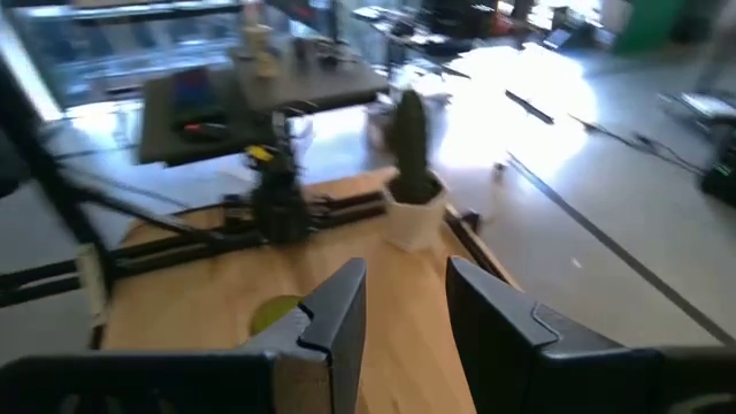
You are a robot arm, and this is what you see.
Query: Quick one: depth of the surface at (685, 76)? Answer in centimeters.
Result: approx. 391 centimetres
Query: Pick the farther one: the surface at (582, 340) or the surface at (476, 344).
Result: the surface at (476, 344)
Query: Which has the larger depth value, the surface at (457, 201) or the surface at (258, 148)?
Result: the surface at (457, 201)
